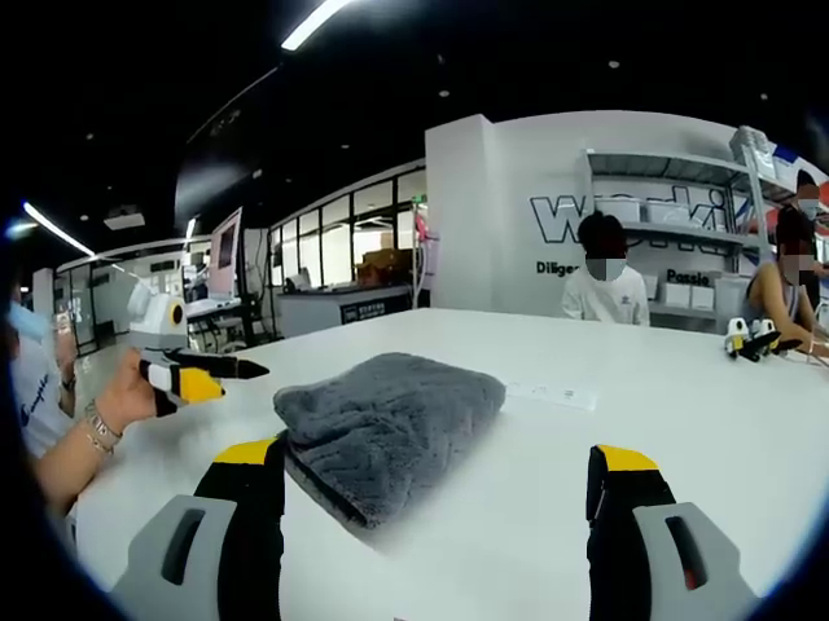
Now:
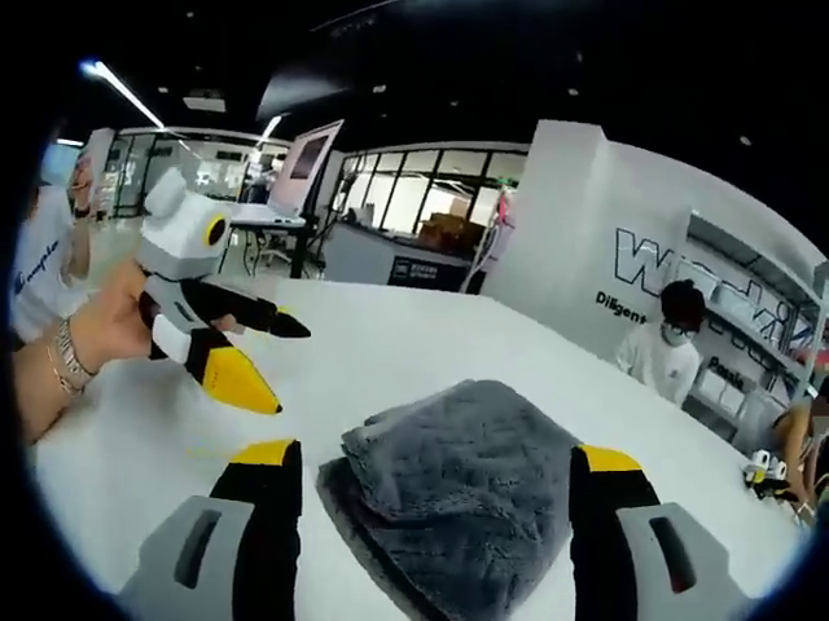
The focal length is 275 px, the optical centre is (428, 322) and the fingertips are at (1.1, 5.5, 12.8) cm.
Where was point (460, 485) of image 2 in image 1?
[352, 412]
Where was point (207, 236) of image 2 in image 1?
[172, 317]
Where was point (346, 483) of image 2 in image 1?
[288, 439]
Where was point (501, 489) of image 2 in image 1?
[382, 407]
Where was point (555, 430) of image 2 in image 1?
[440, 368]
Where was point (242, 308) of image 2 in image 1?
[212, 365]
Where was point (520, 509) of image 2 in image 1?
[396, 416]
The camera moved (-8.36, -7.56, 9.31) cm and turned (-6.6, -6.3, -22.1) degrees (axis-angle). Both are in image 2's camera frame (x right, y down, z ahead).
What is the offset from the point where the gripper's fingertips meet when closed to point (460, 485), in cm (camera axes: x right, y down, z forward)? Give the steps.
Same point in image 1: (352, 412)
Lens distortion: too large to triangulate
Depth ≈ 15.1 cm
Right of the camera ≈ 2.0 cm
Down from the camera ≈ 10.3 cm
From the fingertips = (right, down, depth) - fingertips = (2.0, 10.3, 15.1) - (1.1, 5.5, 12.8) = (0.9, 4.8, 2.3) cm
Between the fingers? no
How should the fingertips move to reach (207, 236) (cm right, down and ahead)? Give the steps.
Same point in image 1: (172, 317)
Lens distortion: too large to triangulate
Depth ≈ 14.6 cm
Right of the camera ≈ -16.3 cm
Down from the camera ≈ -6.4 cm
From the fingertips = (right, down, depth) - fingertips = (-16.3, -6.4, 14.6) - (1.1, 5.5, 12.8) = (-17.4, -11.9, 1.8) cm
Between the fingers? no
